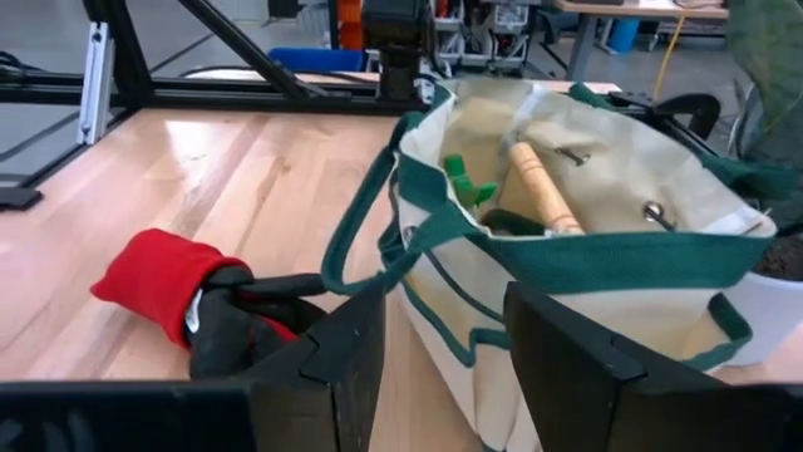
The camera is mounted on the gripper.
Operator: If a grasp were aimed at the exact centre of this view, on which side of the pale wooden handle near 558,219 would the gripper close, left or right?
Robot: Left.
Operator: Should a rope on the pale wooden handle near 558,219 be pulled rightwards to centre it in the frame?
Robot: No.
